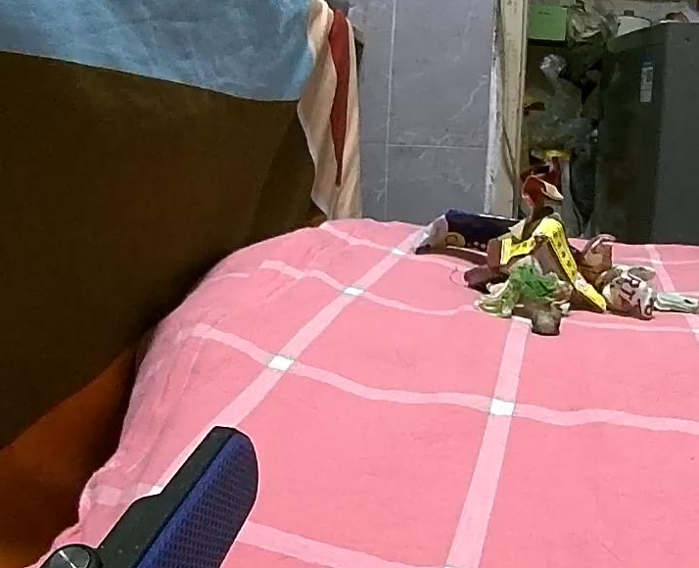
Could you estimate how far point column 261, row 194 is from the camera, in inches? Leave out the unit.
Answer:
22
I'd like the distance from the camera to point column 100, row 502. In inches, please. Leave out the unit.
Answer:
8
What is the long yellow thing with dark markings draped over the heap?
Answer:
It looks like a measuring tape.
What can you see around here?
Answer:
There's a pink cloth with pale lines, a pile of small mixed items, hanging fabric, a grey tiled wall and a dark cabinet-like object.
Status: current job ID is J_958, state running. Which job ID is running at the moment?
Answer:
The job running now is J_958.
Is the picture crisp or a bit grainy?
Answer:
A bit grainy and soft.
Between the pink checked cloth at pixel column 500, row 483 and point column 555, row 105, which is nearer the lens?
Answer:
pink checked cloth at pixel column 500, row 483
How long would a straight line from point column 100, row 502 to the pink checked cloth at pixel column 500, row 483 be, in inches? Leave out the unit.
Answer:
6
